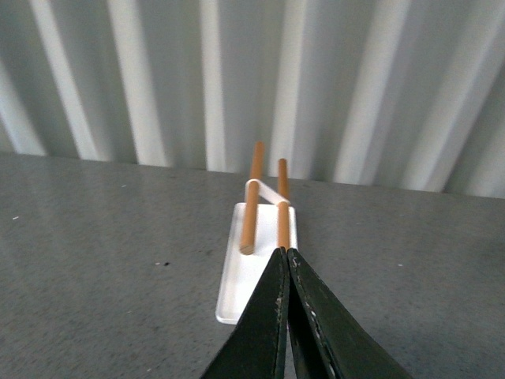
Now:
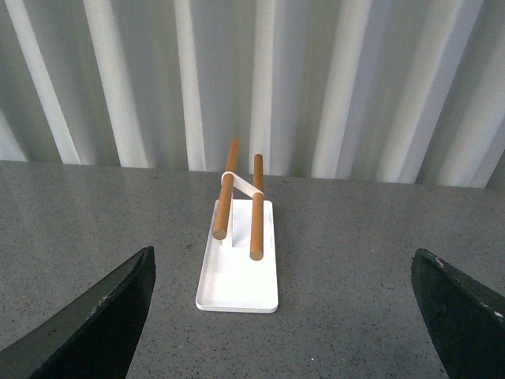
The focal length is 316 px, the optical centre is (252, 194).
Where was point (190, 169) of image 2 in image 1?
[209, 169]
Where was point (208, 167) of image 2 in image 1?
[228, 168]
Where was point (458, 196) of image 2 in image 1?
[489, 207]
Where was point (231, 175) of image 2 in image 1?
[256, 183]
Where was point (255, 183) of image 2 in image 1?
[280, 191]
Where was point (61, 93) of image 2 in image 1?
[82, 88]
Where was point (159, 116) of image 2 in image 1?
[180, 114]
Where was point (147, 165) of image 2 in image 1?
[165, 163]
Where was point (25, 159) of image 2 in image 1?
[44, 153]
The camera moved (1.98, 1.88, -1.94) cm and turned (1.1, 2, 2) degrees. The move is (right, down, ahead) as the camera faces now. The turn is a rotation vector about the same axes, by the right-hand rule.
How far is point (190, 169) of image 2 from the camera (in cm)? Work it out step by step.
Match in image 1: (209, 169)
Lens distortion: small
Corrected for the turn = (209, 169) rotated by (-1.1, -2, -2) degrees = (197, 177)
Shift in y = 177 - 169 = 8 px, too small to triangulate
Depth: about 73.4 cm
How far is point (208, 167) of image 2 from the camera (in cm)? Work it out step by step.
Match in image 1: (228, 168)
Lens distortion: small
Corrected for the turn = (228, 168) rotated by (-1.1, -2, -2) degrees = (216, 175)
Shift in x = 216 - 208 = 8 px, too small to triangulate
Depth: about 71.1 cm
